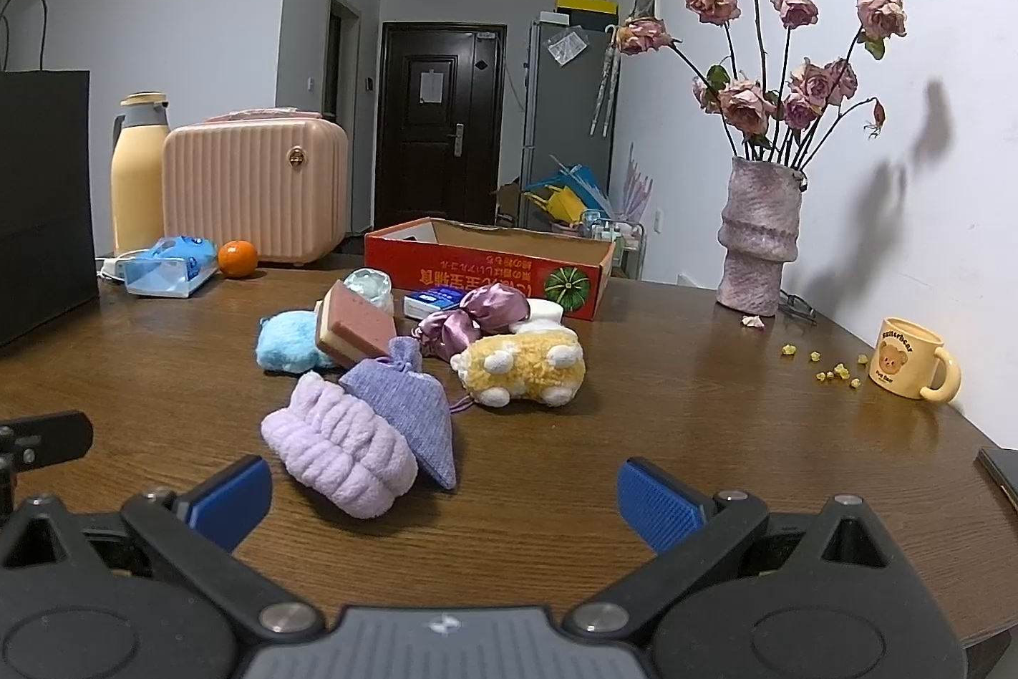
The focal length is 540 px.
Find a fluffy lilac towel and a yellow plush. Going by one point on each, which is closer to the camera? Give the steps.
Fluffy lilac towel: pixel (328, 437), depth ≈ 29.0 cm
Yellow plush: pixel (538, 363), depth ≈ 41.9 cm
Compare the depths: 29.0 < 41.9
Answer: fluffy lilac towel
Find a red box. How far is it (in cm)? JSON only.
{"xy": [419, 253], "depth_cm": 71.6}
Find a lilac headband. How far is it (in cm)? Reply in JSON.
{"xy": [487, 311], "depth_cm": 49.7}
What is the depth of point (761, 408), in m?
0.449
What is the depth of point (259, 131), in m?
0.754
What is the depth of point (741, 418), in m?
0.428
